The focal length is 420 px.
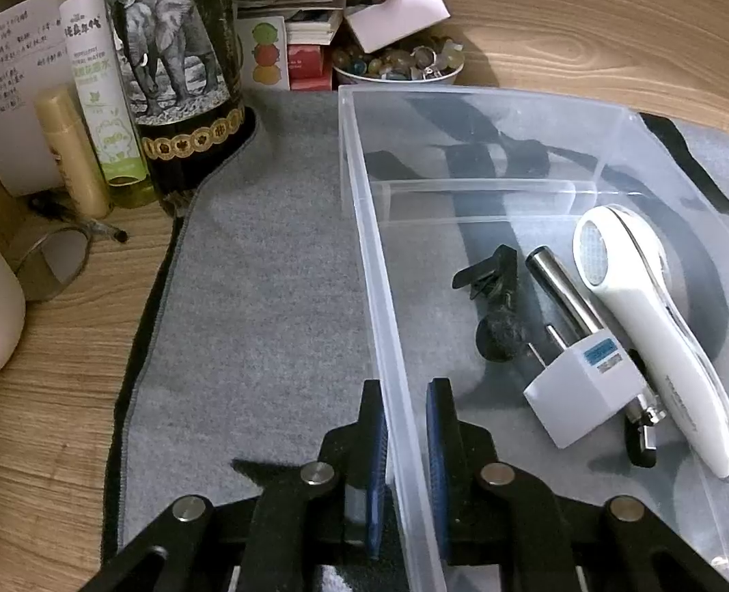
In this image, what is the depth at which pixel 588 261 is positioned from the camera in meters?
0.193

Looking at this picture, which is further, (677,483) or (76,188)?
(76,188)

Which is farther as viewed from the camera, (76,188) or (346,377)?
(76,188)

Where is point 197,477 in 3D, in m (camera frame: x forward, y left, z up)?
(0.147, 0.068, -0.072)

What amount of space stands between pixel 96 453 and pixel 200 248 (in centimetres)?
12.0

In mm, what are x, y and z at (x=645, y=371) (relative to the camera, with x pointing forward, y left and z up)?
(163, -131, -36)

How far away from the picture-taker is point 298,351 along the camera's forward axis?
0.183m

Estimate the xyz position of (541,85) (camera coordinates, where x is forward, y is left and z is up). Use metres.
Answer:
(0.374, -0.181, 0.223)

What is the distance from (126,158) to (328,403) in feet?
0.697

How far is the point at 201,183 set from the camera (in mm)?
220

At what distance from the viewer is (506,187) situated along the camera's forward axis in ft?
0.744

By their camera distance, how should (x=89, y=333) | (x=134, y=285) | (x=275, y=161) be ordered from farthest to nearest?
(x=275, y=161) > (x=134, y=285) > (x=89, y=333)

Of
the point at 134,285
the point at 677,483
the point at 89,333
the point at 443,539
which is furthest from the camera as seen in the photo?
the point at 134,285

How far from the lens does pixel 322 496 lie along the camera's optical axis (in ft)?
0.241

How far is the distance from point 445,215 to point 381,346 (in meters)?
0.151

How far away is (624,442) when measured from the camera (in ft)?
0.490

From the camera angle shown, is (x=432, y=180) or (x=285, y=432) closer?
(x=285, y=432)

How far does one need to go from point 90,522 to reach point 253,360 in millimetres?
113

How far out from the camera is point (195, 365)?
0.179m

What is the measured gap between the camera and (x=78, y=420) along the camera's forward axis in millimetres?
170

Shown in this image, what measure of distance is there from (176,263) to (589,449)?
0.221m

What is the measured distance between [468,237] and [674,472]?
0.163 metres

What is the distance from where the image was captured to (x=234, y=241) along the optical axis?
0.733 ft
